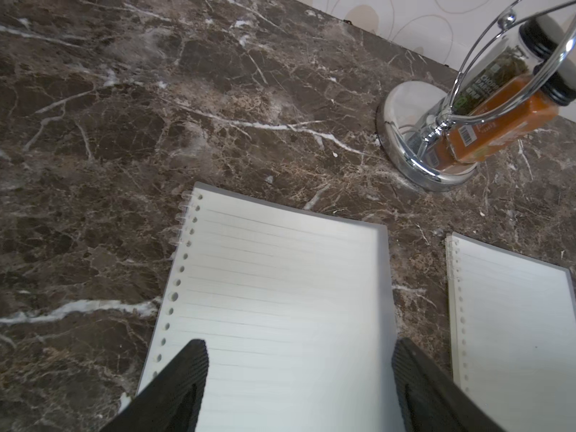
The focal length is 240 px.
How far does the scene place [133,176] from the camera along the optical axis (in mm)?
211

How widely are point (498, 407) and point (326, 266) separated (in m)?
0.209

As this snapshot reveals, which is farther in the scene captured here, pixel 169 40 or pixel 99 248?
pixel 169 40

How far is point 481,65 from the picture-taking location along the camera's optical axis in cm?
25.8

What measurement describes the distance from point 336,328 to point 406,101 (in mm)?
266

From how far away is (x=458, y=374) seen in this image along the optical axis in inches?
8.78

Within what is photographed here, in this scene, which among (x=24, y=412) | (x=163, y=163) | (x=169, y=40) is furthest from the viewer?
(x=169, y=40)

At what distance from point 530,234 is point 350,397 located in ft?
1.043

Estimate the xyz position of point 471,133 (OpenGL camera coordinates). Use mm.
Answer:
(205, 87, -260)

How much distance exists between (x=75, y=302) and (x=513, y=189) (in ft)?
1.639

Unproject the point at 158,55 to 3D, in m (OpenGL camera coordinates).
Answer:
(-0.132, 0.155, -0.255)

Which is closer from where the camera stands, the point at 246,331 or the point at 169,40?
the point at 246,331

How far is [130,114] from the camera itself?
0.750ft

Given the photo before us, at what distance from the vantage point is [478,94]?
25.9 cm

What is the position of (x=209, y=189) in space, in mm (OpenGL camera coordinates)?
(-70, 22, -221)

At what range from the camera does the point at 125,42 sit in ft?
0.823

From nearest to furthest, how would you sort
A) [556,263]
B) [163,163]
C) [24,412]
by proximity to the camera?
[24,412]
[163,163]
[556,263]

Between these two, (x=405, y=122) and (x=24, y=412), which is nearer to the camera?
(x=24, y=412)

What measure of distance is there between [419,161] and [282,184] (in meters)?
0.162

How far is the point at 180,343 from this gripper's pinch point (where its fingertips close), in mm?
122

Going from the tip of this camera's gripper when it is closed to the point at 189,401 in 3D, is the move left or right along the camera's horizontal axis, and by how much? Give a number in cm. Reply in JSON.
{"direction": "left", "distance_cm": 3.8}

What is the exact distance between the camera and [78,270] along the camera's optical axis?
0.182 metres

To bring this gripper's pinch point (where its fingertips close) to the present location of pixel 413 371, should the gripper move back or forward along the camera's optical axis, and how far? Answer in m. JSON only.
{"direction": "back", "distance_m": 0.017}

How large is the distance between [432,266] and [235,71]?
29.7 cm

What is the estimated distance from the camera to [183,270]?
0.194 m

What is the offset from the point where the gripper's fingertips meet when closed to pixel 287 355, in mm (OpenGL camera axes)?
(-5, -54, -98)

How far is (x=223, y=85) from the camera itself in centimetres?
26.3
